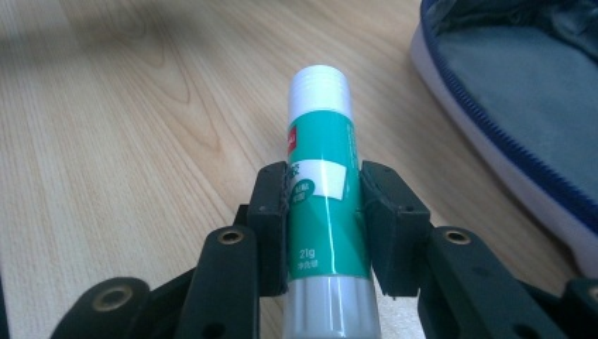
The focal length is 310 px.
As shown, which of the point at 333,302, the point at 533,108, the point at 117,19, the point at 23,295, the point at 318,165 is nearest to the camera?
the point at 333,302

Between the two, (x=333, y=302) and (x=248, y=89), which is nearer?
(x=333, y=302)

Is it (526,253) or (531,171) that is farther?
(526,253)

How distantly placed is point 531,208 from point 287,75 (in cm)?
13.5

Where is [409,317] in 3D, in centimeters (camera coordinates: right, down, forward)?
(4.0, 5.3, 10.9)

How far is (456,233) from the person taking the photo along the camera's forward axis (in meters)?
0.07

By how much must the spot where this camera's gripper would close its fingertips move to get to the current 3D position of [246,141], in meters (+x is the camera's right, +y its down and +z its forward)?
(-0.035, -0.020, 0.041)

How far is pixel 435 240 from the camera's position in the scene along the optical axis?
6.8cm

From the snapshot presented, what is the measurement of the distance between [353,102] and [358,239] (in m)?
0.10

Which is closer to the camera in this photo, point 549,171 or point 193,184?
point 549,171

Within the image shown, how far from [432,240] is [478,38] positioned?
6.55 inches

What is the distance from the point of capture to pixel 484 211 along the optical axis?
131 mm

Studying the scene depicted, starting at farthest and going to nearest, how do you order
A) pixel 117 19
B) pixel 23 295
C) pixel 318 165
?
pixel 117 19, pixel 23 295, pixel 318 165

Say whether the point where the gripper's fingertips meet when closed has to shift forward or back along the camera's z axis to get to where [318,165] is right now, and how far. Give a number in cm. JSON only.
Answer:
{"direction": "back", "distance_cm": 2.0}

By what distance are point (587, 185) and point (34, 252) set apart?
9.11 inches

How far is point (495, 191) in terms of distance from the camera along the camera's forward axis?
13.7 centimetres

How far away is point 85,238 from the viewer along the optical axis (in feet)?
0.42

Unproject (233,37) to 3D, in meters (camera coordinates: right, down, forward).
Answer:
(-0.043, -0.087, 0.203)

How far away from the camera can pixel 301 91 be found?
125 millimetres

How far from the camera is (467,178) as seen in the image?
5.53 inches

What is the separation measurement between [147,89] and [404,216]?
0.537ft

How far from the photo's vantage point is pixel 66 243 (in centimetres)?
12.6

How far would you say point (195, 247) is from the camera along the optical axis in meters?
0.12

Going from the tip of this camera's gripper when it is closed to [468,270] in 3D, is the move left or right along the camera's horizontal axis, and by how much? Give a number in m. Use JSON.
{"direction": "right", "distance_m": 0.024}

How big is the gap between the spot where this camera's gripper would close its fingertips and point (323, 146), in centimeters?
2.1

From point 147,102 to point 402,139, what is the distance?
0.14 m

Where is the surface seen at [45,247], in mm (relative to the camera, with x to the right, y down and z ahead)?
(-104, 32, 125)
